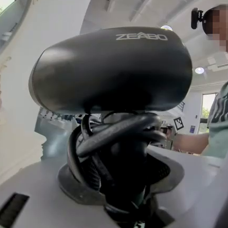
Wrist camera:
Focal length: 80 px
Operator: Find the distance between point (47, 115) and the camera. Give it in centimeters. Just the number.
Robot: 361.7
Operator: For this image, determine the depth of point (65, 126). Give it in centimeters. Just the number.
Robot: 329.9
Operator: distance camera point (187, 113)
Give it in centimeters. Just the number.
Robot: 402.2
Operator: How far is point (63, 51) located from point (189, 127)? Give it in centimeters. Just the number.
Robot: 603.5
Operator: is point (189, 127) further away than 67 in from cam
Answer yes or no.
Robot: yes
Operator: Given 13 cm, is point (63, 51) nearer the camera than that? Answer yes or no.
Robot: yes
